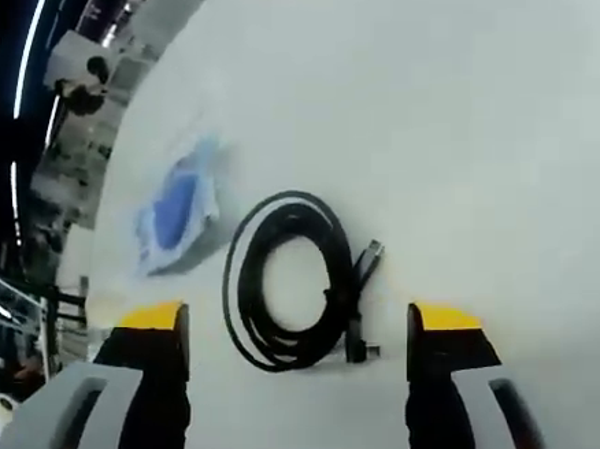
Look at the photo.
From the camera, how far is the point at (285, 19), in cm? Around 28 cm.
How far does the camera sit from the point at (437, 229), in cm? Somewhere near 14 cm.
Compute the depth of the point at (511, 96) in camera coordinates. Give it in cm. The depth is 11 cm.
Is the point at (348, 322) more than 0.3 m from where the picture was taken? no
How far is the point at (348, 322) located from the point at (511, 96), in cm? My estimate is 15 cm.
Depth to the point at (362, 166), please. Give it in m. 0.17 m from the camera.
